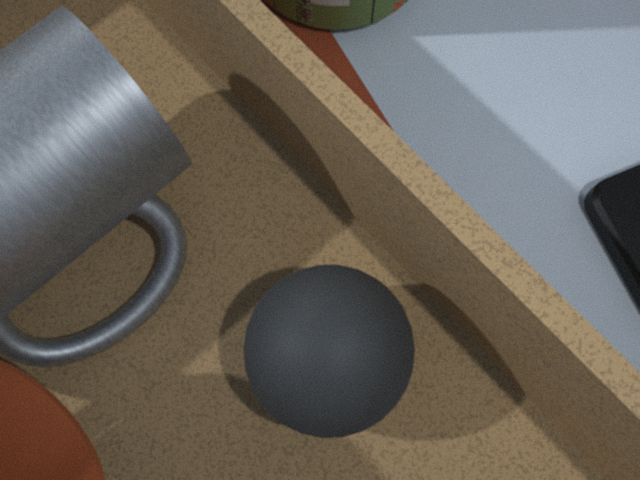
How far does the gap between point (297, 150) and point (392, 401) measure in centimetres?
10.6

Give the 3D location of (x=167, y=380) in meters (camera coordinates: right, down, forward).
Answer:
(-0.057, 0.053, 0.240)

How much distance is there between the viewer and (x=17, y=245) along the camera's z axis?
0.19 m

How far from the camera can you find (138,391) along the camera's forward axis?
0.24 m

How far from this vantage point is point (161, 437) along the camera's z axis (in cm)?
23.4

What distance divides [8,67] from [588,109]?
0.728 feet

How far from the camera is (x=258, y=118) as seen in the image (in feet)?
0.88

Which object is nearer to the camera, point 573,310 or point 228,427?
point 573,310

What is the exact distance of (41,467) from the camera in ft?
0.67

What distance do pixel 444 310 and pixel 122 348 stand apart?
0.12 meters

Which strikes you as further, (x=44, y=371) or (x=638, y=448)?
(x=44, y=371)

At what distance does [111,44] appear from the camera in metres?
0.28

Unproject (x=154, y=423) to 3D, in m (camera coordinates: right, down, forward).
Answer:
(-0.061, 0.068, 0.236)

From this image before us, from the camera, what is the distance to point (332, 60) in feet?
0.91

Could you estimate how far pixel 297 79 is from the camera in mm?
193

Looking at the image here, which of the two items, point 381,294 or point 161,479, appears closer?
point 381,294

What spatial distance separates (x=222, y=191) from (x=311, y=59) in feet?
0.27
